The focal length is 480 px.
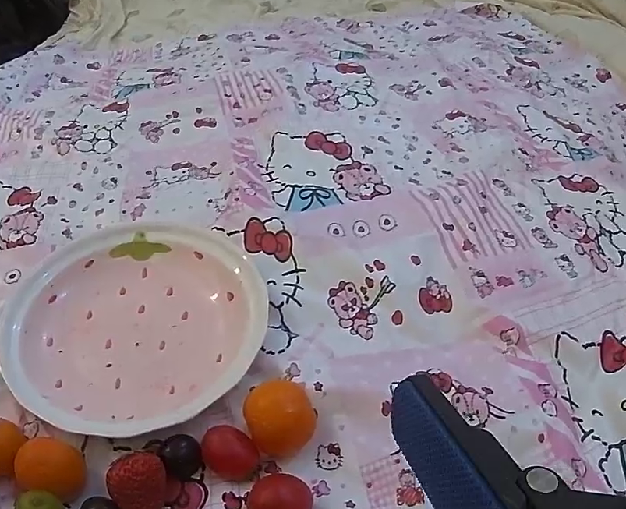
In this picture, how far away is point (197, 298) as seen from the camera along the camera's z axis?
363 mm

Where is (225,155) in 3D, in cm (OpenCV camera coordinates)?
(-9.2, -10.6, 50.2)

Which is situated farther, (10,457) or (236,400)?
(236,400)

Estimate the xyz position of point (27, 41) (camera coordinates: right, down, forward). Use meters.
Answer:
(-0.710, -0.563, 0.995)

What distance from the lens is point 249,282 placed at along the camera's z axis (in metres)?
0.35

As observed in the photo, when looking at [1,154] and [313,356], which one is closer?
[313,356]

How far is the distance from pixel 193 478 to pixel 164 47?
2.596 ft

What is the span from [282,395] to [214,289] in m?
0.13

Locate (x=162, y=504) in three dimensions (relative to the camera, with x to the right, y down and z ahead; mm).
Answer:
(-75, 138, 229)

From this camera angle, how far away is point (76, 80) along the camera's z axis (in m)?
0.68

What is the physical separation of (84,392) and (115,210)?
7.40 inches

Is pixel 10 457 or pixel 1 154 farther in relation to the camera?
pixel 1 154

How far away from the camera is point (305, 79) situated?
2.019 feet

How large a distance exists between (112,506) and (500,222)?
1.176ft

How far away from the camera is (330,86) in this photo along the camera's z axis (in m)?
0.60

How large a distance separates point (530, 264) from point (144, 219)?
33.4 centimetres

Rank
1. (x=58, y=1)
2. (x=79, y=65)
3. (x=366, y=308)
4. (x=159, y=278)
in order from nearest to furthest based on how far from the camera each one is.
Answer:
(x=366, y=308) → (x=159, y=278) → (x=79, y=65) → (x=58, y=1)

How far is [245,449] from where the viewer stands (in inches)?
9.97

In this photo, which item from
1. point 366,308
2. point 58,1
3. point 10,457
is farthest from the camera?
point 58,1

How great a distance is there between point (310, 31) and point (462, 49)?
0.28 metres

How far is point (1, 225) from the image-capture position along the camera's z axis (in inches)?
14.99

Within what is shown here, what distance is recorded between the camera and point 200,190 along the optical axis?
44.5cm

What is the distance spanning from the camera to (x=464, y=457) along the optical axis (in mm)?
83
